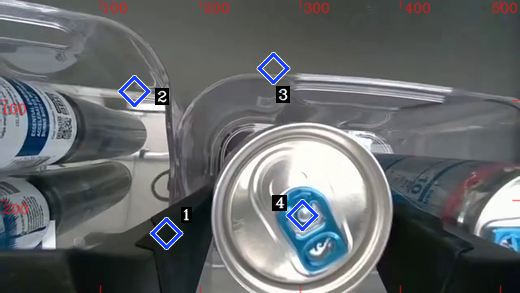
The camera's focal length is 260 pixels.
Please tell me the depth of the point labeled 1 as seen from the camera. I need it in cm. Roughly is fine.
around 7 cm
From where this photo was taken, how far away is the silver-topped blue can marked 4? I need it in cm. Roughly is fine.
around 8 cm
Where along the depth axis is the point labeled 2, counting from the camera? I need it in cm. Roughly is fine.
around 21 cm
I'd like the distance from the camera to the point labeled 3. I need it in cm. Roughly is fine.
around 22 cm
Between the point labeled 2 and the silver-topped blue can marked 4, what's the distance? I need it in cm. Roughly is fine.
around 19 cm
